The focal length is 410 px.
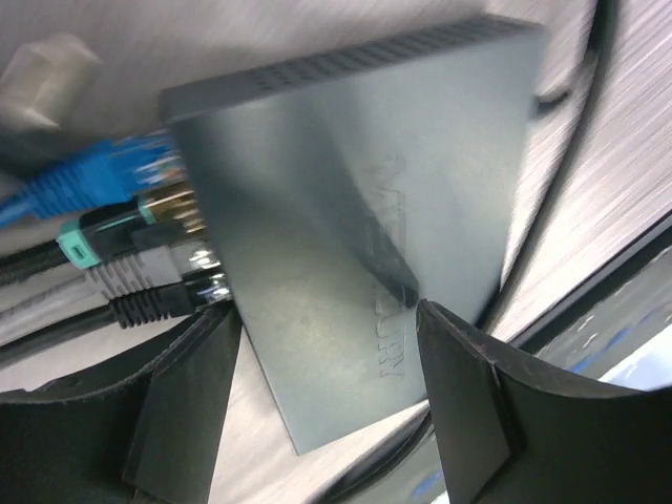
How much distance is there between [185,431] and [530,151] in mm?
157

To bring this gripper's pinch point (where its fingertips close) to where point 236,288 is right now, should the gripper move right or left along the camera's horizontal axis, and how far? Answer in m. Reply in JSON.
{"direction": "left", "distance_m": 0.025}

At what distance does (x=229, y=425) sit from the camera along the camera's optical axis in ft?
0.645

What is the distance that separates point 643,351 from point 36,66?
422mm

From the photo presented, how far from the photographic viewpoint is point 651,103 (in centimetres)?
17.5

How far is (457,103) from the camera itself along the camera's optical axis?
109mm

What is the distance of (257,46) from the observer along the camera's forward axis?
0.107 meters

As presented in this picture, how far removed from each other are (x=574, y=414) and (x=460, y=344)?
1.80 inches

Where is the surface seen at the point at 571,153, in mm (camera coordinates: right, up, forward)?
(79, 34, 137)

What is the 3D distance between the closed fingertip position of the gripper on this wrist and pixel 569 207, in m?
0.131

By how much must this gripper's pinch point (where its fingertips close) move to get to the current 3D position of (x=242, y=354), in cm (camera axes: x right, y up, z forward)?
(-3.6, -2.3, 2.2)

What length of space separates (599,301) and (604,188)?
104 millimetres

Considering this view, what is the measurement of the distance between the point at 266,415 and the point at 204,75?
0.158m

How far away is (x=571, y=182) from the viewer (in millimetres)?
186

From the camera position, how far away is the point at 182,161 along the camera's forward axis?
91 mm

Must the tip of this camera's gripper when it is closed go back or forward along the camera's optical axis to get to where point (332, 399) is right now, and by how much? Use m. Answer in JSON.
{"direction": "forward", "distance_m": 0.021}

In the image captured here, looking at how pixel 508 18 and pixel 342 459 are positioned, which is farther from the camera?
pixel 342 459

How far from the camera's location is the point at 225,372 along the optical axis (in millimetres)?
126

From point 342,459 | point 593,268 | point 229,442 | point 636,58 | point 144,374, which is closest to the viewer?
point 144,374

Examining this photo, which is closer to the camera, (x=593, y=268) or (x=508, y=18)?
(x=508, y=18)

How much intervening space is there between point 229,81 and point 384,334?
0.101m

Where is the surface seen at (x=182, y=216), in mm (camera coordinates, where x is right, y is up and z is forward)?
(-41, 10, 109)

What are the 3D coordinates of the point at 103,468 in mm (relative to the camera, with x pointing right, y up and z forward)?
(-36, -33, 62)

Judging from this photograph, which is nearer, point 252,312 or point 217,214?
point 217,214

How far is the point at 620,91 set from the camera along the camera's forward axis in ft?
0.540

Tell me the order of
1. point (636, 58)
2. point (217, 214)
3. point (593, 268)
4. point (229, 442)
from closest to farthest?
point (217, 214), point (636, 58), point (229, 442), point (593, 268)

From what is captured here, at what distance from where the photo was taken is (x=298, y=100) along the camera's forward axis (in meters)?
0.093
